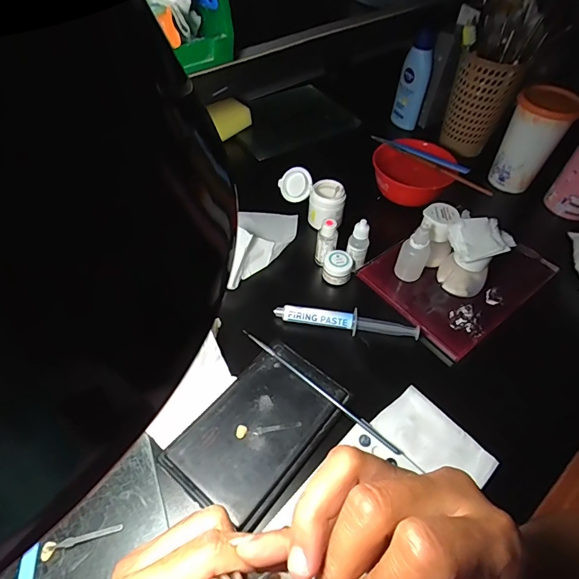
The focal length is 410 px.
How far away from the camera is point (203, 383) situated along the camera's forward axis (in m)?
0.379

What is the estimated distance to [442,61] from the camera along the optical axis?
24.04 inches

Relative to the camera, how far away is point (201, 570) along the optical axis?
187mm

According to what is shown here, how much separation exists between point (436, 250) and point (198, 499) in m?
0.349

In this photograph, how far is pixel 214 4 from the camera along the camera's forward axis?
1.199ft

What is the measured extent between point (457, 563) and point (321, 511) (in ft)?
0.173

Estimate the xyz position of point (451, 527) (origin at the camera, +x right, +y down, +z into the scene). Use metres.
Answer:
(0.059, 0.087, 0.151)

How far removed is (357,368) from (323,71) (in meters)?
0.607

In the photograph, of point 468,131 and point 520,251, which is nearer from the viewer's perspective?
point 520,251

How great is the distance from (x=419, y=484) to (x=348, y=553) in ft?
0.134

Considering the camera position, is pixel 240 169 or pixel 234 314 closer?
pixel 234 314

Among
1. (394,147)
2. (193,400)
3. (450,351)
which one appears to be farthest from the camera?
(394,147)

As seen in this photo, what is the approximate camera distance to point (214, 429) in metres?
0.353

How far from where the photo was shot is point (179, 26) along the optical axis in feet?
1.159

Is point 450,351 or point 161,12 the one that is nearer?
point 161,12

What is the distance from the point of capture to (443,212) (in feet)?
1.480

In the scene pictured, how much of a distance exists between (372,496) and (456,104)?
596 mm

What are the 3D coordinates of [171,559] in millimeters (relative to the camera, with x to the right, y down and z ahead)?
(-55, 125, 190)

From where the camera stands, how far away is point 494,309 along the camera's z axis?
449 mm

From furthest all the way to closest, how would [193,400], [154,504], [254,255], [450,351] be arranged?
1. [254,255]
2. [450,351]
3. [193,400]
4. [154,504]

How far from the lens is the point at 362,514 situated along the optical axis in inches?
6.45

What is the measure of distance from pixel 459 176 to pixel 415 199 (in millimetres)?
60

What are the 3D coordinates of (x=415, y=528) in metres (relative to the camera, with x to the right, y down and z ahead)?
(0.046, 0.086, 0.148)
